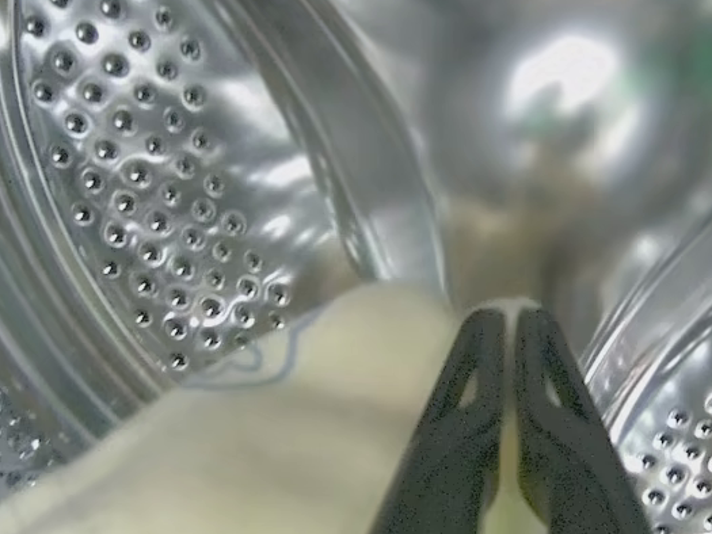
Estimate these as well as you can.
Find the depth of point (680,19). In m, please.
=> 0.204 m
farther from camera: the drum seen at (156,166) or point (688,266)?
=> The drum seen at (156,166)
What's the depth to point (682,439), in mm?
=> 260 mm
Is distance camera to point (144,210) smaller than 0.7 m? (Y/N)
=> Y
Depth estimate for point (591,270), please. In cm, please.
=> 24.5 cm
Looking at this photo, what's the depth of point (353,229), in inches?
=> 11.1 in
